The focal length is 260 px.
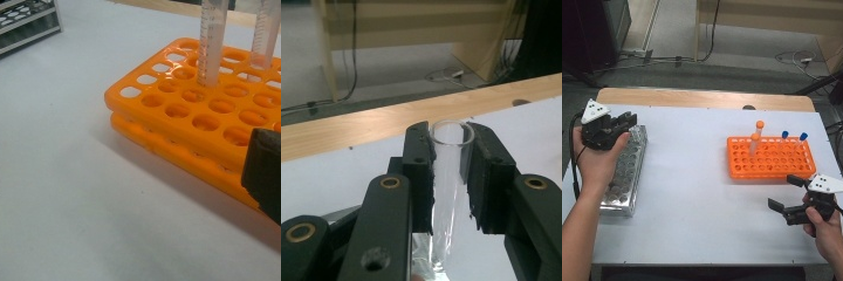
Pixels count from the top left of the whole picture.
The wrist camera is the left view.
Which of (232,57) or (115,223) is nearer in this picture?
(115,223)

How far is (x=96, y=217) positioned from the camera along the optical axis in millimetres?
187

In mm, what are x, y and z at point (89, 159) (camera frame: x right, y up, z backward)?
(-46, -17, -226)

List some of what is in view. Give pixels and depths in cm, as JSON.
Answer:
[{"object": "orange rack", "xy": [227, 117], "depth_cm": 18.5}]

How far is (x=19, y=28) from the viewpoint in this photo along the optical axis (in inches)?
14.83

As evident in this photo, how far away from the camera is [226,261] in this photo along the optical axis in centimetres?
16.6

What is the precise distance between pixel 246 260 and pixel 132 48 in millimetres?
298

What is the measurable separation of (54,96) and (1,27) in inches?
6.36

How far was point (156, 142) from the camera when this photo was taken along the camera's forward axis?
0.203 metres

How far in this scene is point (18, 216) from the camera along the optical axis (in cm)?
18.7

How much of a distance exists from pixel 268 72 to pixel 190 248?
0.500 feet

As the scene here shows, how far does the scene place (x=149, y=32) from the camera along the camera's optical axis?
1.317ft

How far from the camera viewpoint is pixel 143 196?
0.199 metres

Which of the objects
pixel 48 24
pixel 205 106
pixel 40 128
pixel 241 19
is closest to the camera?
pixel 205 106

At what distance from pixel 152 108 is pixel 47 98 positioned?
0.513ft

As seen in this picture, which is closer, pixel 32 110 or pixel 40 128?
pixel 40 128

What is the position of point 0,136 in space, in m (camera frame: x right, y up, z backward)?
(-0.148, 0.004, -0.250)

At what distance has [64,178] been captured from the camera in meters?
0.212
